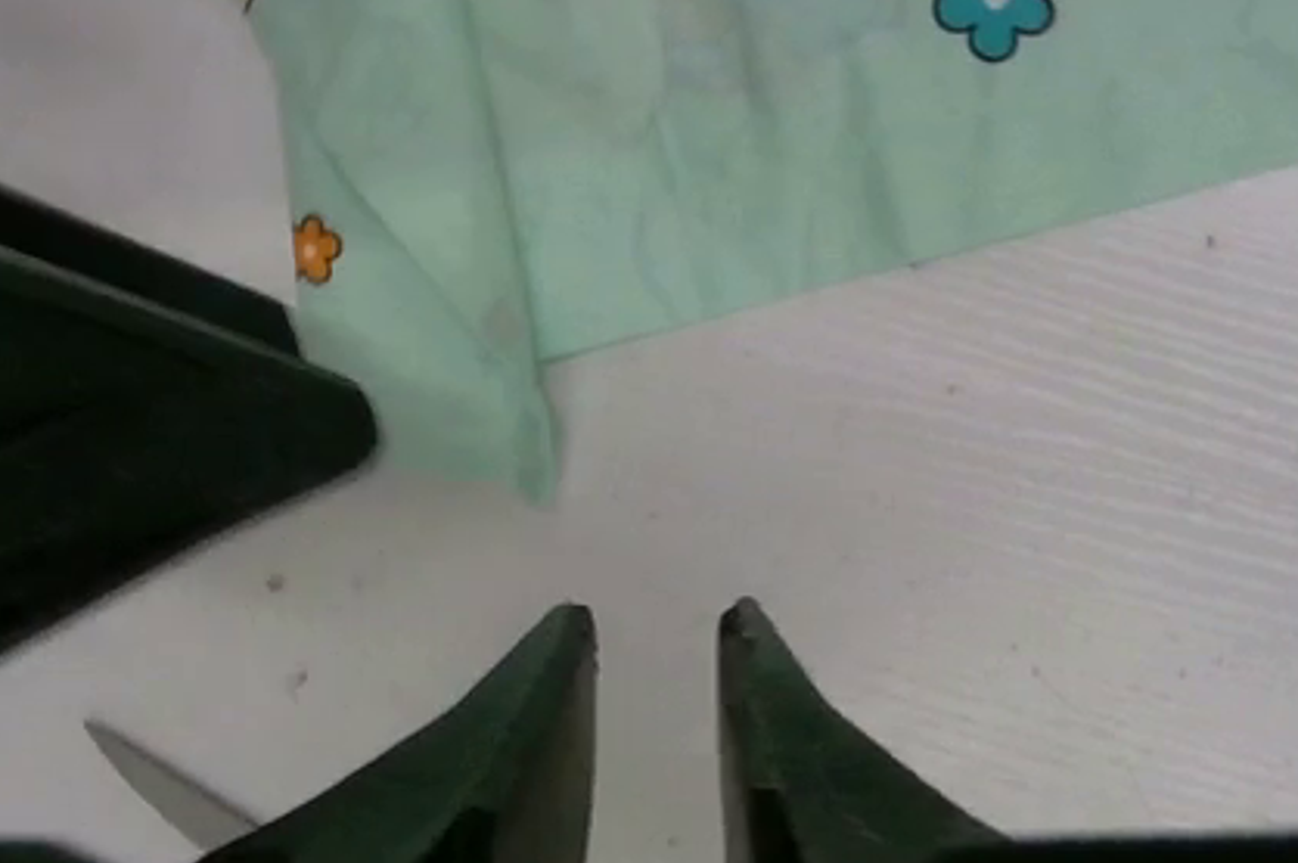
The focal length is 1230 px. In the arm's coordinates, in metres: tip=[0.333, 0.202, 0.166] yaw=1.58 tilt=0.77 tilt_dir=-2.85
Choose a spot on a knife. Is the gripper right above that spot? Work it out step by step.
Knife: pixel (178, 799)
Going straight down, the gripper lands at: (835, 467)
Offset right in the image ≈ -0.187 m
Offset up in the image ≈ -0.099 m
Image right, in the arm's axes = (cos(yaw), sin(yaw)) = (cos(1.58), sin(1.58)) = (-0.009, 1.000)
Image up, in the arm's axes = (-sin(yaw), cos(yaw)) = (-1.000, -0.009)
Move = offset right * image right + offset up * image up = -0.187 * (-0.009, 1.000) + (-0.099) * (-1.000, -0.009) = (0.101, -0.186) m
Target = tip + move = (0.333, 0.202) + (0.101, -0.186) = (0.434, 0.016) m
Distance to move = sqrt(0.101^2 + (-0.186)^2) = 0.212 m
Lined up (within 0.02 m)? 0.212 >= 0.02, so no
